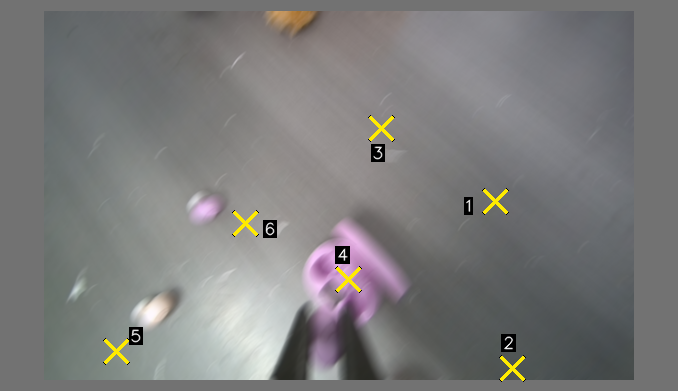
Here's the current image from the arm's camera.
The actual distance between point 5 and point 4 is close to 7.7 in.
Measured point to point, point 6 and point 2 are 9.2 in apart.
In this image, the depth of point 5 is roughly 6.5 in.
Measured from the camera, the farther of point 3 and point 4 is point 3.
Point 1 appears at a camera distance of 7.1 in.
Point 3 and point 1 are 4.6 in apart.
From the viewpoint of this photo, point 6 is 7.2 in away.
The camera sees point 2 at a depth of 6.0 in.
